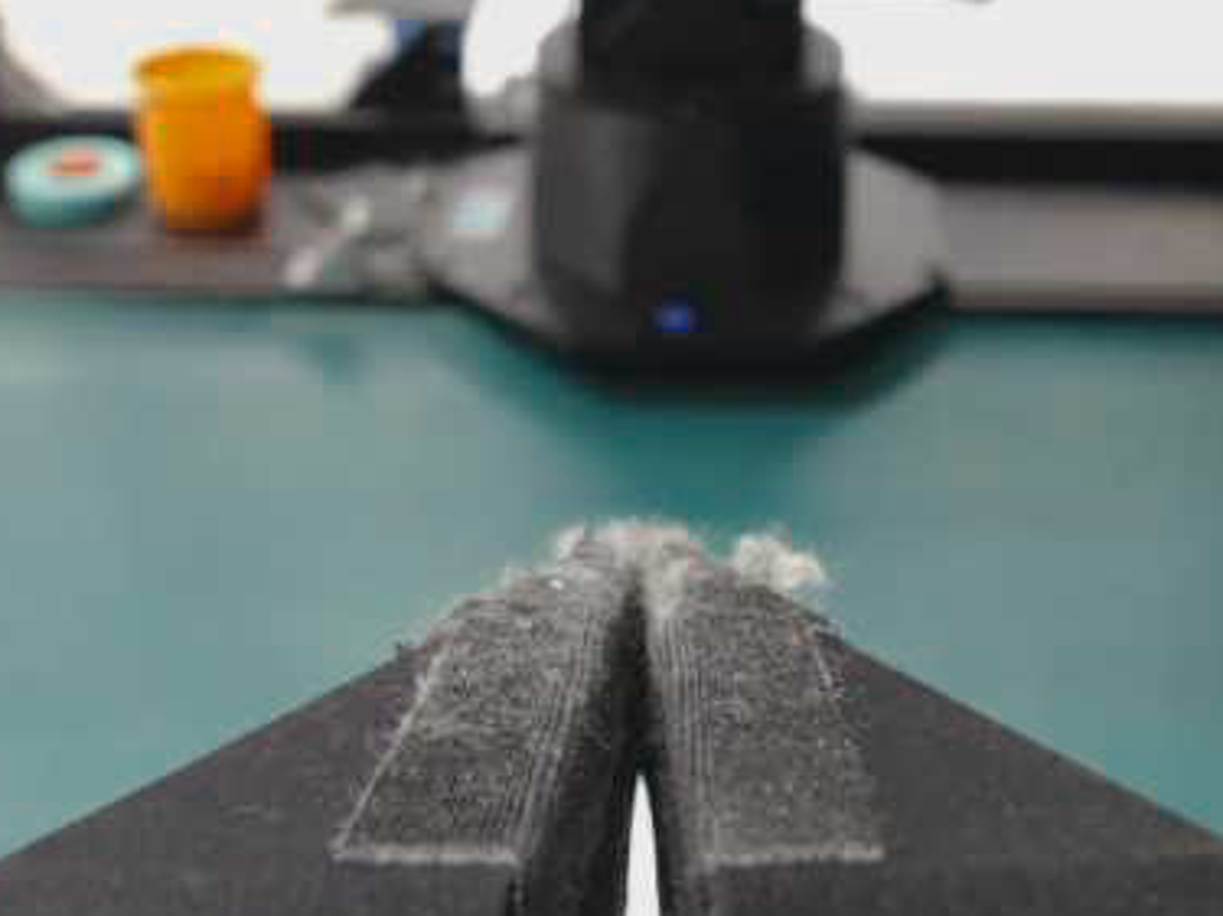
What is the real-world size of the orange cup seen at (x=200, y=112) at its longest? A rough figure will do. 8 cm
width of the orange cup seen at (x=200, y=112)? A rough figure will do. 5 cm
Range to the orange cup seen at (x=200, y=112)? A rough figure will do. 87 cm
